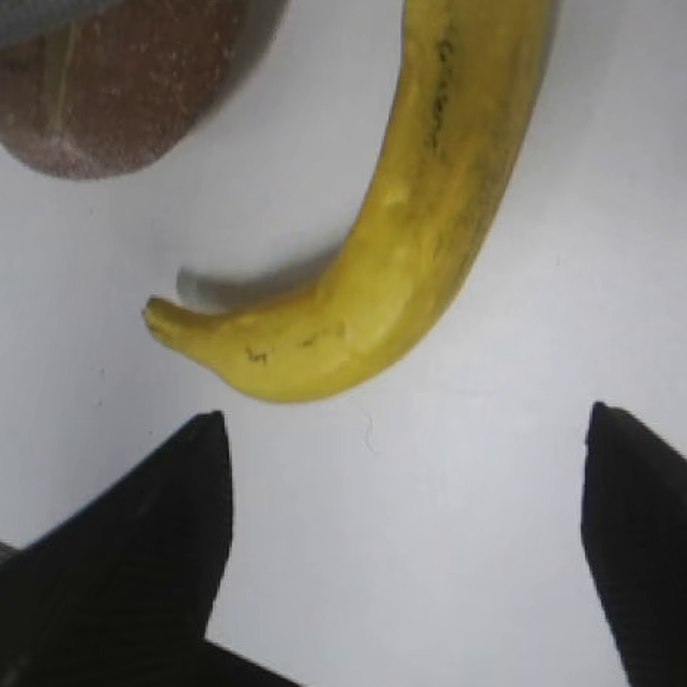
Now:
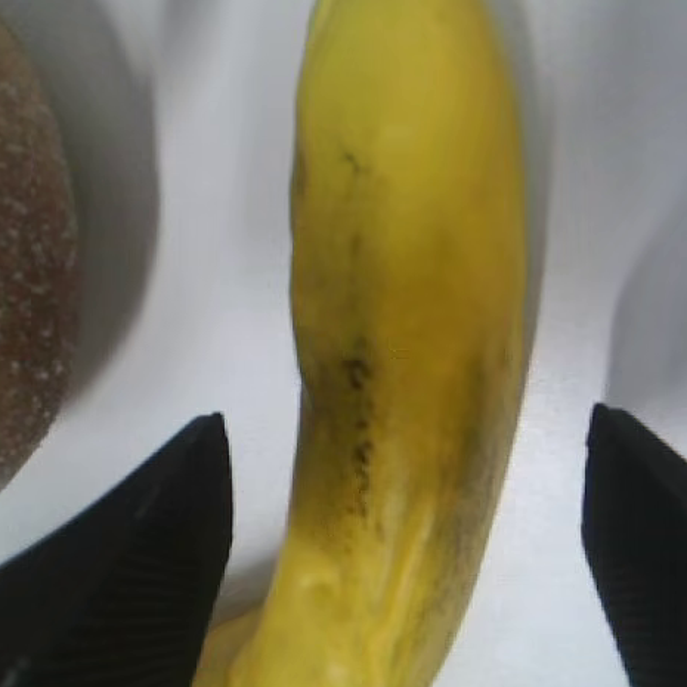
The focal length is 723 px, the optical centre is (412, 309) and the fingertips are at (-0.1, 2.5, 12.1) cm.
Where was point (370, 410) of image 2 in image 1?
[449, 75]
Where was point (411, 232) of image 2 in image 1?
out of view
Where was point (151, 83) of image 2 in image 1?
out of view
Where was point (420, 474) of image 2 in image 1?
[472, 121]
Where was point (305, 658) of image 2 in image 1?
[378, 252]
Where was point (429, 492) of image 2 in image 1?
[475, 133]
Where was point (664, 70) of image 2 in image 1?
out of view
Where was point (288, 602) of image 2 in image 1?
[373, 217]
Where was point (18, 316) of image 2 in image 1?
[225, 0]
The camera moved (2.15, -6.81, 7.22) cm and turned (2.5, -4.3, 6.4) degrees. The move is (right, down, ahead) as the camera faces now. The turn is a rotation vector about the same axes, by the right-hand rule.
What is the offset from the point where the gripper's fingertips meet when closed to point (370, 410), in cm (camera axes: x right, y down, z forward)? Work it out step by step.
Same point in image 1: (449, 75)
Lens distortion: small
Corrected for the turn = (449, 75) rotated by (-2.5, 4.3, -6.4) degrees = (478, 103)
Parallax in y = 103 − 410 = -307 px
Pixels from centre = 103 − 309 = -206 px
Depth = (focal length × move down − pixels from centre × move ahead) ÷ parallax = (723 × (-6.81) − (-206) × 7.22) ÷ (-307) = (-4923.63 − (-1487.32)) ÷ (-307) = -3436.31 ÷ (-307) = 11.2 cm
Right of the camera = (x − centre x) × depth ÷ focal length = (370 − 412) × 11.2 ÷ 723 = -0.7 cm
Down from the camera = (y − centre y) × depth ÷ focal length = (410 − 309) × 11.2 ÷ 723 = 1.6 cm
Offset = (right, down, depth) − fingertips = (-0.7, 1.6, 11.2) − (-0.1, 2.5, 12.1) = (-0.6, -0.9, -0.9) cm
Would the fingertips close on that exact spot? maybe
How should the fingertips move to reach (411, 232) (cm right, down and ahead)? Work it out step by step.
Same point in image 1: out of view, so can't triangulate
Depth ≈ 10.2 cm
Right of the camera = (x − centre x) × depth ÷ focal length = (411 − 412) × 10.2 ÷ 723 = 0.0 cm
Down from the camera = (y − centre y) × depth ÷ focal length = (232 − 309) × 10.2 ÷ 723 = -1.1 cm
Offset = (right, down, depth) − fingertips = (0.0, -1.1, 10.2) − (-0.1, 2.5, 12.1) = (0.1, -3.6, -1.9) cm
Would the fingertips close on that exact spot? no
